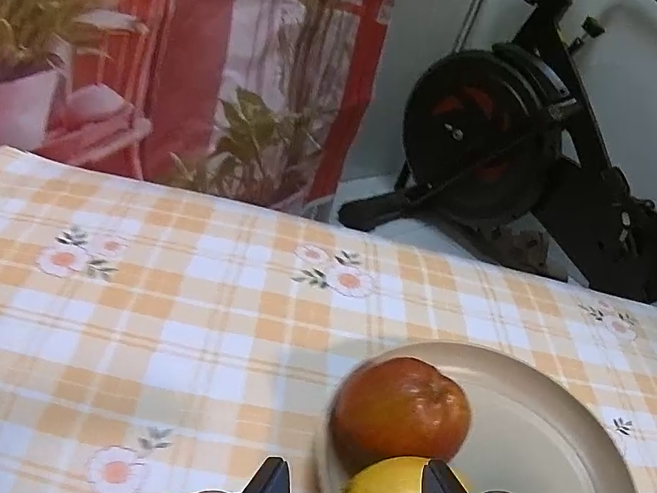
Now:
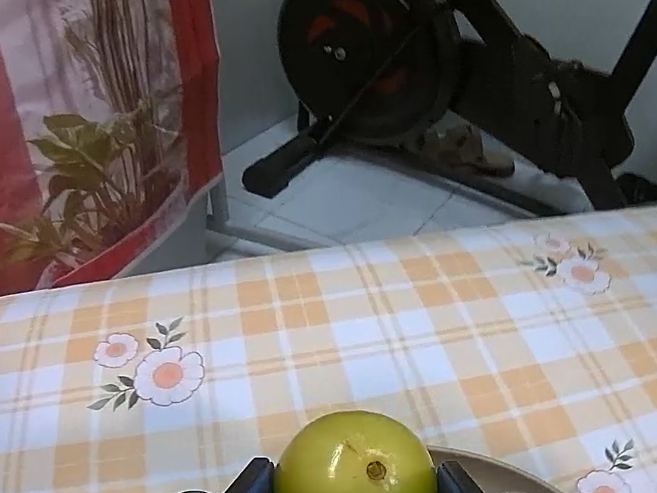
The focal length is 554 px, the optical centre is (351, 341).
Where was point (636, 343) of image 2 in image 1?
[644, 375]
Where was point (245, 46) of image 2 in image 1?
[378, 98]
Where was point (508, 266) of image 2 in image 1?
[571, 305]
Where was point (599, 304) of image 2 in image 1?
[625, 346]
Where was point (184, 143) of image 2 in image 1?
[321, 157]
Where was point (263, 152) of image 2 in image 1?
[361, 195]
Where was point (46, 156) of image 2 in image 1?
[226, 118]
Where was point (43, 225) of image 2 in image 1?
[200, 171]
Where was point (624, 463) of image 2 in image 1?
[624, 431]
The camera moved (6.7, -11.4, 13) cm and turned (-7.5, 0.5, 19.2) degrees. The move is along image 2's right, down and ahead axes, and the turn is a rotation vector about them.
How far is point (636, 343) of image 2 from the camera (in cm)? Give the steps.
In image 1: (644, 375)
Lens distortion: too large to triangulate
Estimated depth: about 30.5 cm
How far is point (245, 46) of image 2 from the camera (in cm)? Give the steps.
In image 1: (378, 98)
Lens distortion: too large to triangulate
Estimated depth: about 121.4 cm
